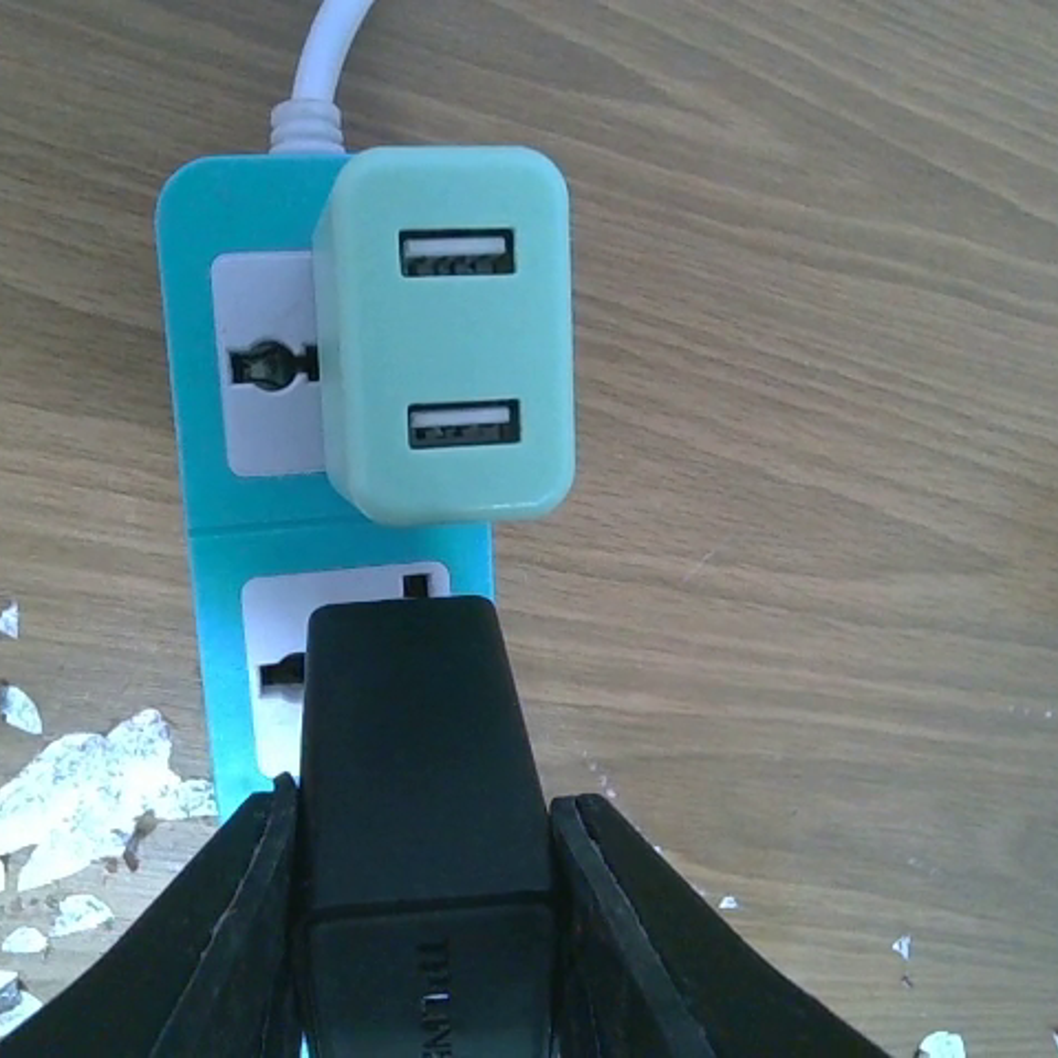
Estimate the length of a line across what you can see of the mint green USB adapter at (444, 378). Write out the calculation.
Actual size ~ 3.9 cm
Edge pixels: (438, 149), (449, 521)
Size in pixels = sqrt((449 - 438)**2 + (521 - 149)**2) = 372 px
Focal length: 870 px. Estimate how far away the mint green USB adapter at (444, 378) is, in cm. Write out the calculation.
Depth = focal length * actual size / size in pixels = 870 * 3.9 / 372 = 9.1 cm
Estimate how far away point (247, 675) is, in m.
0.138
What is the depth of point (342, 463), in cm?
9.8
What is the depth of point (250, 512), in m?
0.134
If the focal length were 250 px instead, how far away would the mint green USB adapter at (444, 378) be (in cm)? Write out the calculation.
Depth = focal length * actual size / size in pixels = 250 * 3.9 / 372 = 2.6 cm
